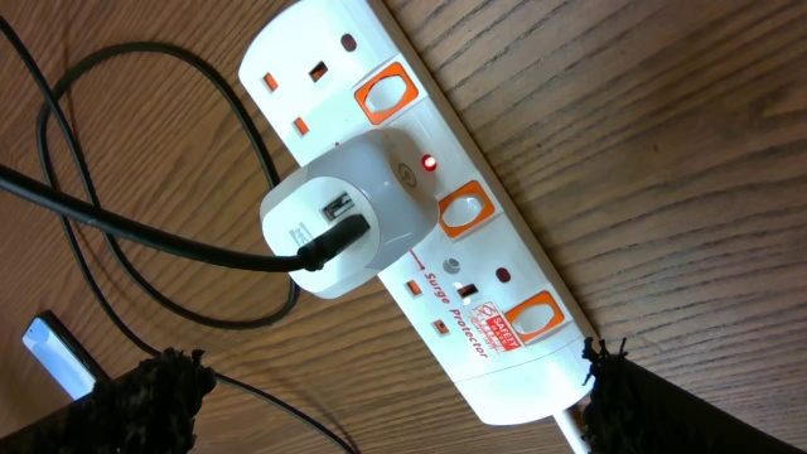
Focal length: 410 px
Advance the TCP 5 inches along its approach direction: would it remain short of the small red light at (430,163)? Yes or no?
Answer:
no
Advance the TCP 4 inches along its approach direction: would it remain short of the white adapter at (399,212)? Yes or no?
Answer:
no
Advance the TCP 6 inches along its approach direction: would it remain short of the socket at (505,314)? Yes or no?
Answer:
no
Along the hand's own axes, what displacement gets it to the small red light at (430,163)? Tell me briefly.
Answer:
Shift 0.012 metres right, 0.027 metres up and 0.084 metres forward.
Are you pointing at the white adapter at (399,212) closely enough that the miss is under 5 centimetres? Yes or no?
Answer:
yes
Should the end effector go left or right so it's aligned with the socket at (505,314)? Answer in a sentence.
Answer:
With the gripper as reference, the socket at (505,314) sits to the right.
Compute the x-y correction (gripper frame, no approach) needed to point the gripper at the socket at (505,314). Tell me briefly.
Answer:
Move the gripper 0.044 metres right and 0.035 metres down.
